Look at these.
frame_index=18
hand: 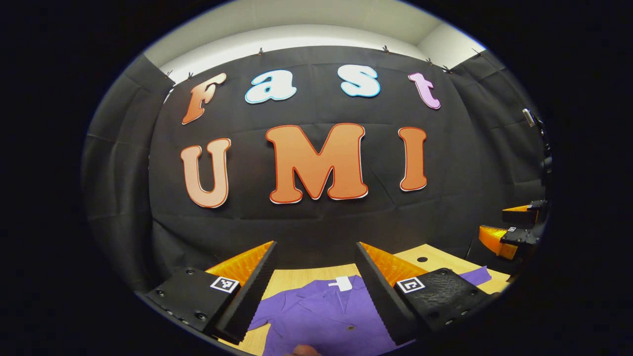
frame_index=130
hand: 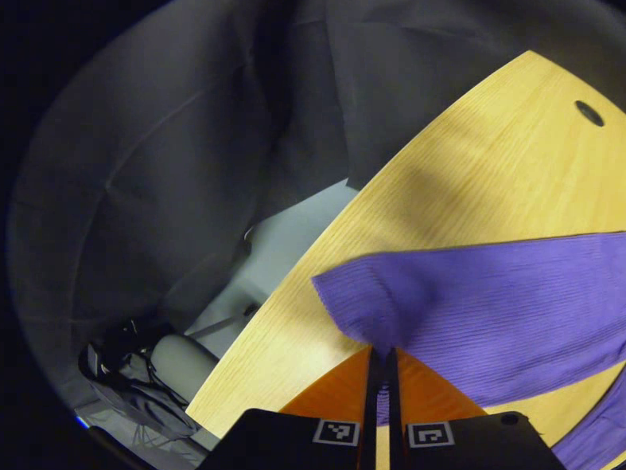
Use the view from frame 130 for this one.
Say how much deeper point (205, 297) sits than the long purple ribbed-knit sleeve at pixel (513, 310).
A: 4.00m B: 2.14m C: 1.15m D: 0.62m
D
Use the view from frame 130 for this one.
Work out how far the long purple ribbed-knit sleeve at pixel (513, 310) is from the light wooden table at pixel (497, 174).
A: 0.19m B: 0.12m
B
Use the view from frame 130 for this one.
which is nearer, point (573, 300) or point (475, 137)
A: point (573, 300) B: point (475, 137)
A
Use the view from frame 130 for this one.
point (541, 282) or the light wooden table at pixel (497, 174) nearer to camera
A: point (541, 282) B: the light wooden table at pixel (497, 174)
A
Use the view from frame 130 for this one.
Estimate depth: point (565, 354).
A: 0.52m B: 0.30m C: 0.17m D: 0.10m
D
